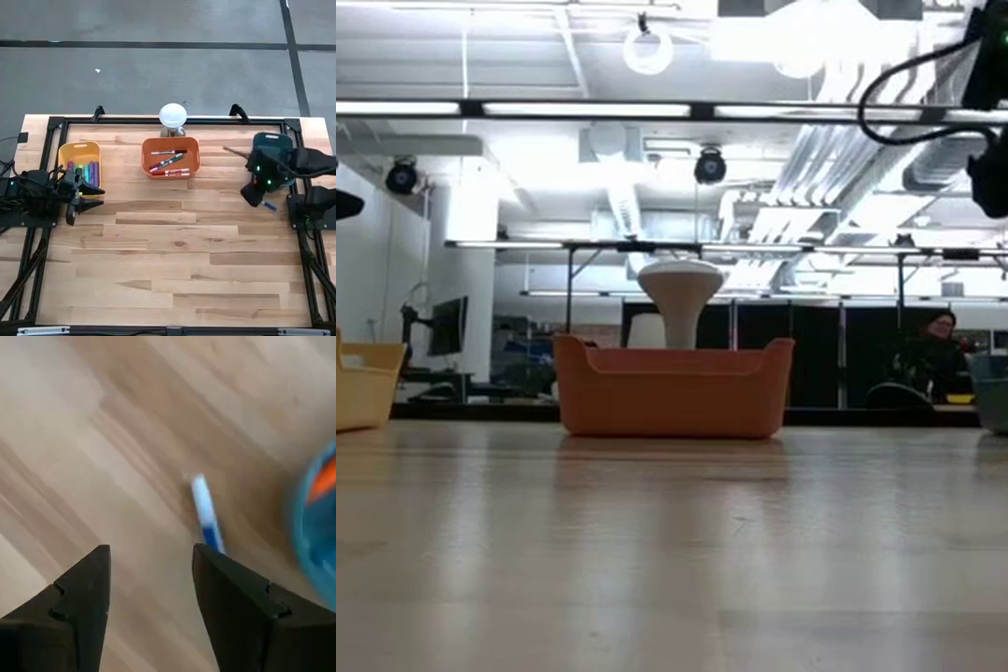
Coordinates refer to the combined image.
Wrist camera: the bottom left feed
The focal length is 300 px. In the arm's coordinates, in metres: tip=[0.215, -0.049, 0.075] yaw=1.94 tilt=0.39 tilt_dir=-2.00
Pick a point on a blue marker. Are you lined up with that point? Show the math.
Blue marker: pixel (205, 525)
Going straight down, the gripper lands at: (181, 521)
Gap right in the image: about 0.016 m
Gap up in the image: about -0.001 m
Image right, in the arm's axes = (cos(yaw), sin(yaw)) = (cos(1.94), sin(1.94)) = (-0.361, 0.933)
Image up, in the arm's axes = (-sin(yaw), cos(yaw)) = (-0.933, -0.361)
Move = gap right * image right + gap up * image up = 0.016 * (-0.361, 0.933) + (-0.001) * (-0.933, -0.361) = (-0.005, 0.015) m
Goal = tip + move = (0.215, -0.049) + (-0.005, 0.015) = (0.210, -0.034) m
Distance to move = sqrt((-0.005)^2 + 0.015^2) = 0.016 m
Lined up (within 0.02 m)? 0.016 < 0.02, so yes
